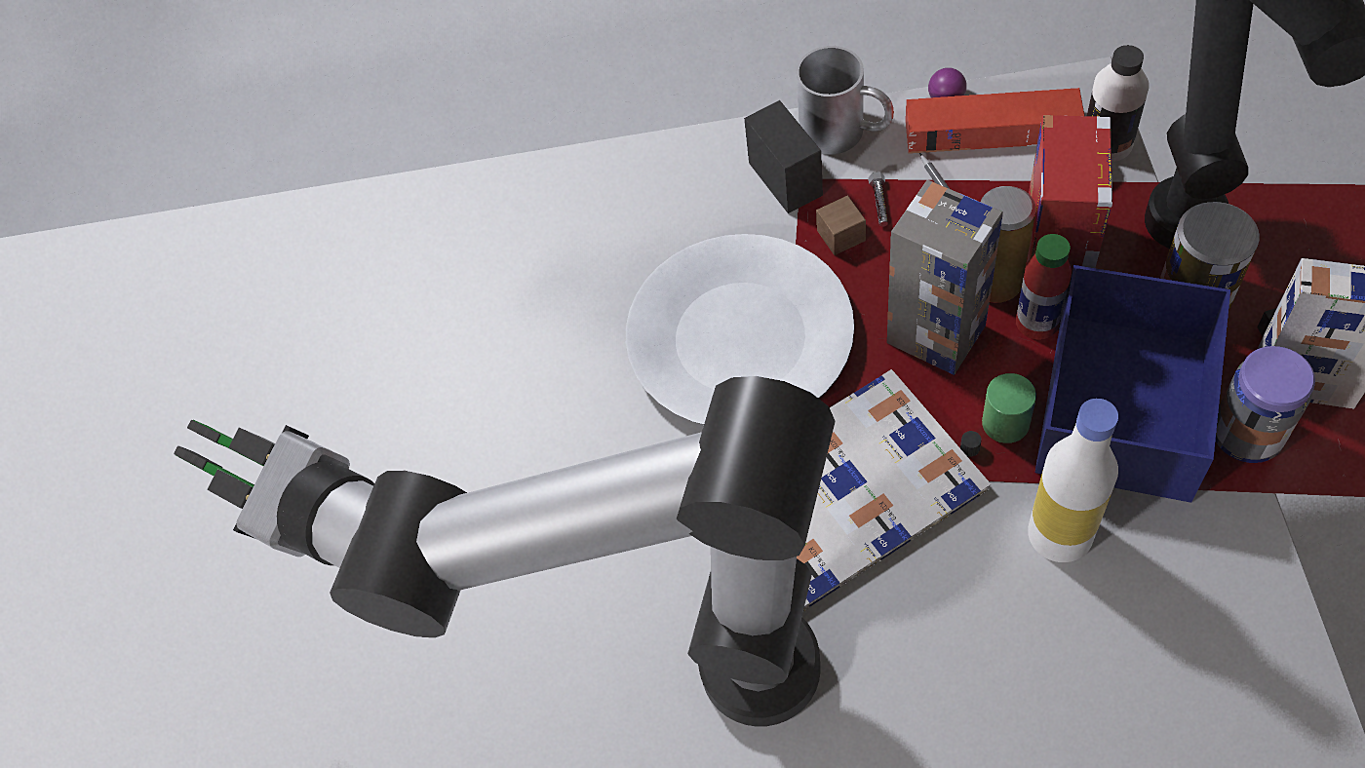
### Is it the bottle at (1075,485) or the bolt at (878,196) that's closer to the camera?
The bottle

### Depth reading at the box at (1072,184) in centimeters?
~128 centimeters

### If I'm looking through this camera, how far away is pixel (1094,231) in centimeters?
~130 centimeters

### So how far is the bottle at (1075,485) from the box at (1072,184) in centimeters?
~31 centimeters

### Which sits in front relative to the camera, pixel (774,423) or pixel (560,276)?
Pixel (774,423)

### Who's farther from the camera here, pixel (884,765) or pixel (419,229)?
Pixel (419,229)

